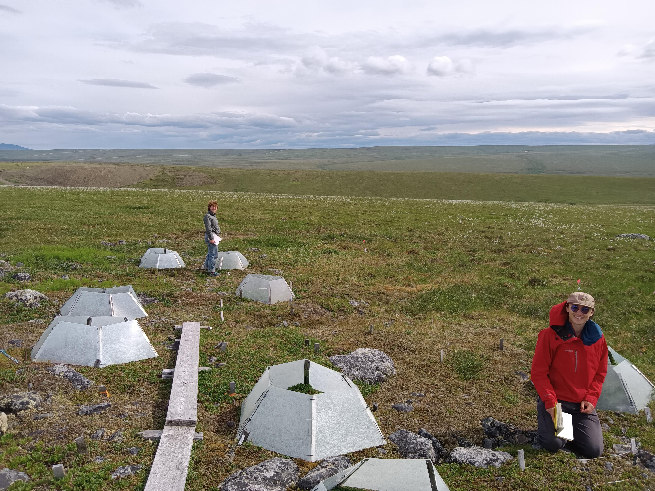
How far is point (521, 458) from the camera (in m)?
6.184
